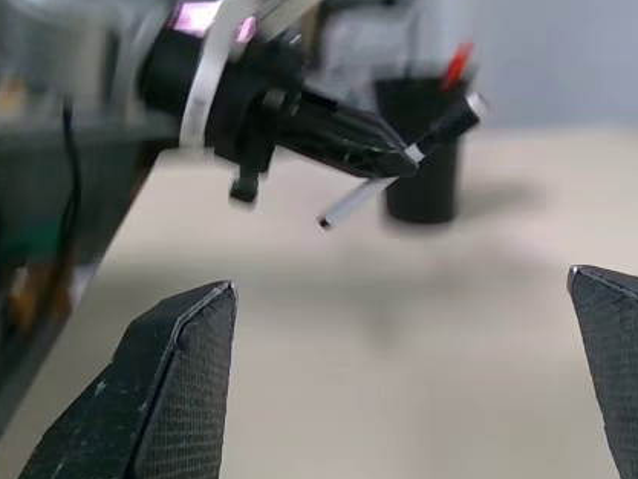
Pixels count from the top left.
* **nearer the camera, the surface at 325,120 or the surface at 139,435:** The surface at 139,435.
* **farther from lens, the surface at 124,475 or the surface at 104,81:** The surface at 104,81.
* **farther object (the surface at 92,317 | the surface at 369,120):** The surface at 92,317.
* **camera-to-surface at 300,130 distance:** 0.304 metres.
* **the surface at 139,435 / the surface at 300,130 distance:** 0.255 metres.
